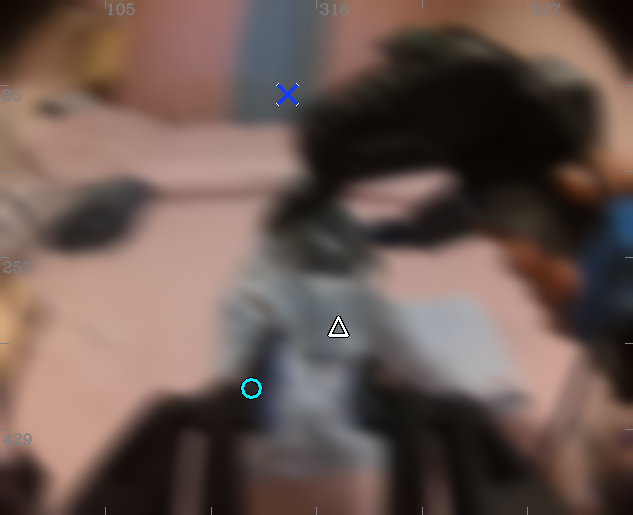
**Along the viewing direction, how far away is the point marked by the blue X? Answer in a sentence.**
The point marked by the blue X appears at a camera distance of 110 cm.

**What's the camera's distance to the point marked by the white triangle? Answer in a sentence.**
The point marked by the white triangle has a depth from the camera of 9 cm.

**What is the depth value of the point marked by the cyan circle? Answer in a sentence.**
Judging by eye, the point marked by the cyan circle is 7 cm from the camera.

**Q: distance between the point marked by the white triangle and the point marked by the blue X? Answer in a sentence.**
Measured in 3D, the distance from the point marked by the white triangle to the point marked by the blue X is 143 cm.

